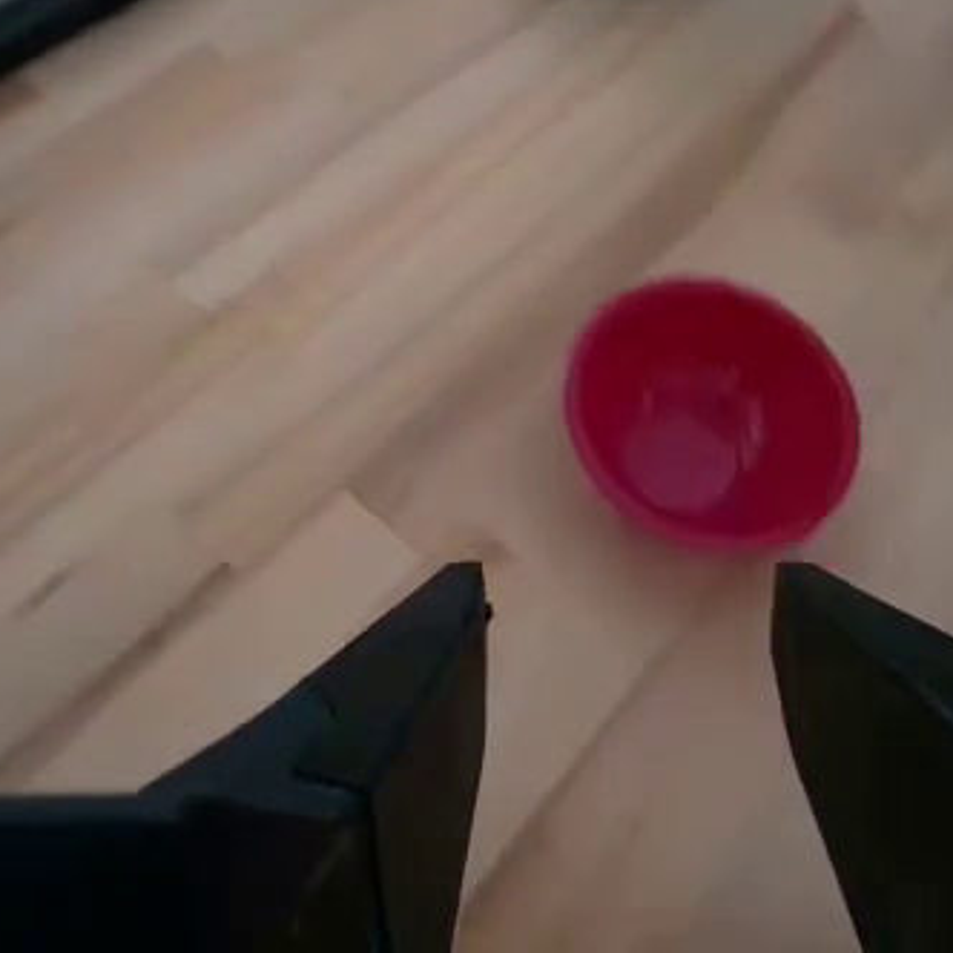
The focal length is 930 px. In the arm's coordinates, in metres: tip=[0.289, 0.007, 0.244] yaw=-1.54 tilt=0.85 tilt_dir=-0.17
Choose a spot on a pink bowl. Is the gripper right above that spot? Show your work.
Pink bowl: at (716, 417)
Spot straight below the gripper: (428, 820)
Gap right in the picture ≈ 0.109 m
Gap up in the picture ≈ 0.161 m
Picture right, in the arm's axes = (cos(yaw), sin(yaw)) = (cos(-1.54), sin(-1.54)) = (0.031, -1.000)
Picture up, in the arm's axes = (-sin(yaw), cos(yaw)) = (1.000, 0.031)
Move = gap right × picture right + gap up × picture up = 0.109 × (0.031, -1.000) + 0.161 × (1.000, 0.031) = (0.164, -0.104) m
New position = tip + move = (0.289, 0.007) + (0.164, -0.104) = (0.453, -0.097) m
Length of the move = √(0.164² + (-0.104)²) = 0.194 m
Lined up (within 0.02 m)? 0.194 ≥ 0.02, so no
